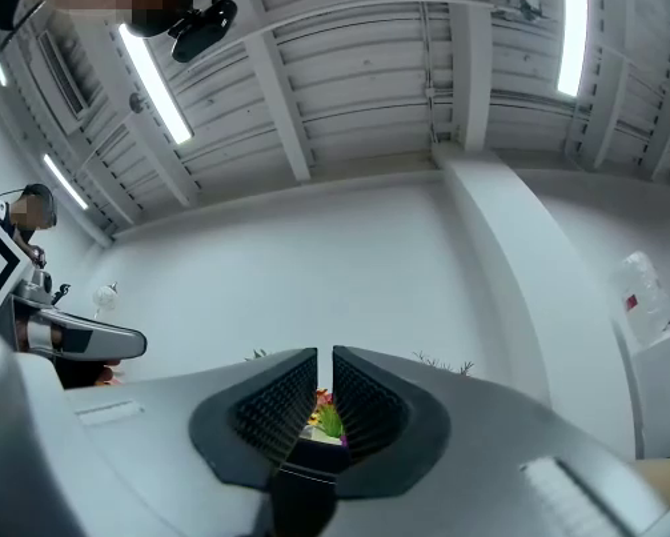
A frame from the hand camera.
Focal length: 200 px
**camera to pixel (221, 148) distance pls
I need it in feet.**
5.9 ft

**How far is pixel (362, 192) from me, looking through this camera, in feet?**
5.7 ft

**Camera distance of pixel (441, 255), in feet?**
4.1 ft

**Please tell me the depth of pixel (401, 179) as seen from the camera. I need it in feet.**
5.5 ft

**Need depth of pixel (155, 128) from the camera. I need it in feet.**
4.7 ft

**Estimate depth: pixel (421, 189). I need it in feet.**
5.3 ft

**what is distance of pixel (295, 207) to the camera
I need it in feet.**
5.9 ft

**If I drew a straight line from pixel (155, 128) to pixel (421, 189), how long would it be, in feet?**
9.6 ft

